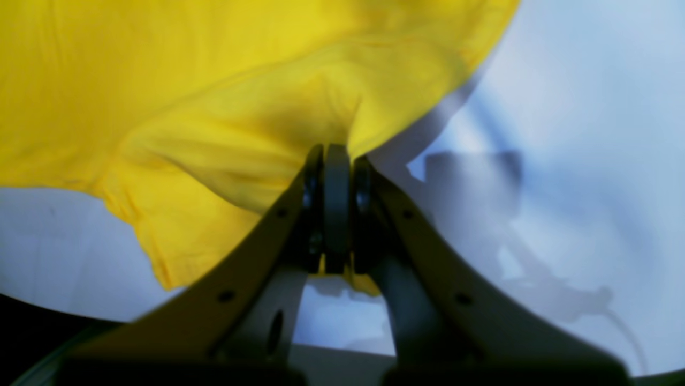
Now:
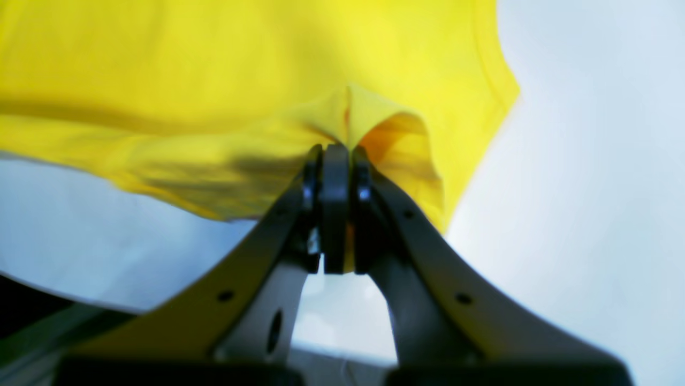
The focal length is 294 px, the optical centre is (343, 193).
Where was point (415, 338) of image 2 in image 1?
on the gripper
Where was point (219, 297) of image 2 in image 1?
on the gripper
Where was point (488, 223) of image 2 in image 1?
[483, 163]
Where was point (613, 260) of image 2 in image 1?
out of view
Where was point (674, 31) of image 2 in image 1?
out of view
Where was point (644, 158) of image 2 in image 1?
out of view
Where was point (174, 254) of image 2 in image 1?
[111, 268]
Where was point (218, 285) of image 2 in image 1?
on the gripper
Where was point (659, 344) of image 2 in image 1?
out of view
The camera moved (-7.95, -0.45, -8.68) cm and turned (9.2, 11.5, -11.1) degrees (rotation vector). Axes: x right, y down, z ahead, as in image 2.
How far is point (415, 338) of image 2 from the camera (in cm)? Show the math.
Same point in image 1: it moves with the camera, so can't triangulate
Depth ≈ 7.0 cm
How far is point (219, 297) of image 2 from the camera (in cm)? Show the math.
Same point in image 1: it moves with the camera, so can't triangulate
Depth ≈ 5.8 cm
